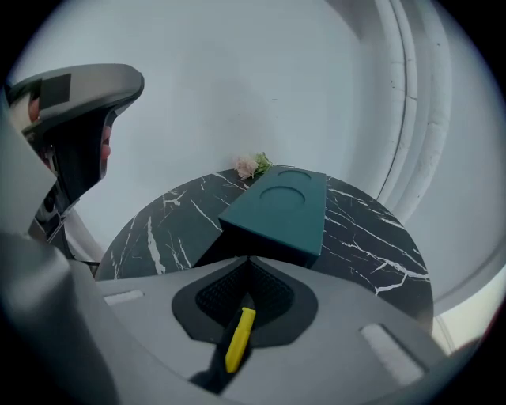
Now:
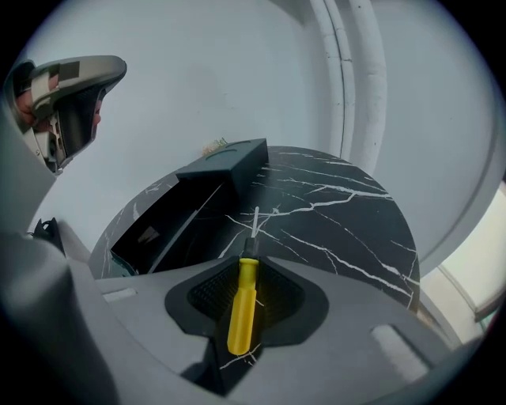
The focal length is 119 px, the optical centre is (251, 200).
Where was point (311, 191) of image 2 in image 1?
[375, 268]
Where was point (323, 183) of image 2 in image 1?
[384, 256]
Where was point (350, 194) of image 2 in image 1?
[403, 274]
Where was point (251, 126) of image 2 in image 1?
[292, 141]
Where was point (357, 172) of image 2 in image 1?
[408, 241]
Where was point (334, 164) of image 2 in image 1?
[389, 225]
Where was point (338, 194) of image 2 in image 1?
[395, 275]
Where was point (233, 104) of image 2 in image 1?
[279, 114]
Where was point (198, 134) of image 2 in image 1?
[233, 140]
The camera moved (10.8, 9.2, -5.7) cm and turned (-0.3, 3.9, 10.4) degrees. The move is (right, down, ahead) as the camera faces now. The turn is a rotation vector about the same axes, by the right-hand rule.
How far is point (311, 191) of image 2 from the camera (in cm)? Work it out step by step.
Match in image 1: (375, 268)
Lens distortion: too large to triangulate
Depth ~ 20.1 cm
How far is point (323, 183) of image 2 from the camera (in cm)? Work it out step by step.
Match in image 1: (384, 256)
Lens distortion: too large to triangulate
Depth ~ 21.3 cm
